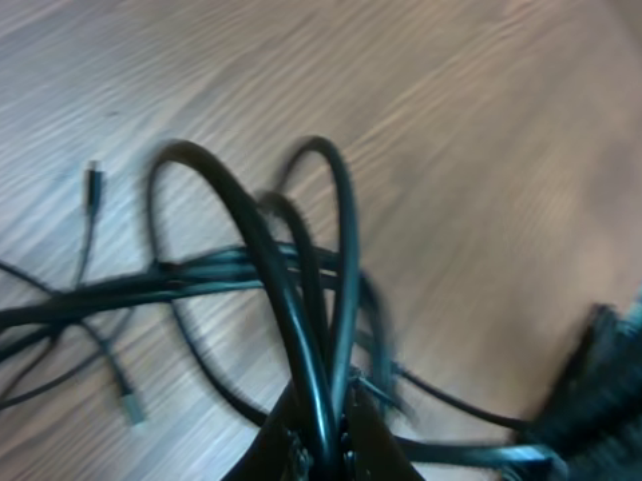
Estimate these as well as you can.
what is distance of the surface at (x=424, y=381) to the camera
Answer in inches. 17
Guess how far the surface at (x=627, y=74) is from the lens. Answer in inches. 26
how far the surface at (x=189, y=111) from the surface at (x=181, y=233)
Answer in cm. 10
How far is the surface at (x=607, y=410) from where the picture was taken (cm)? 9
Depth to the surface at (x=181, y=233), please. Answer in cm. 34
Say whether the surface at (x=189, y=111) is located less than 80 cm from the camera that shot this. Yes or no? Yes
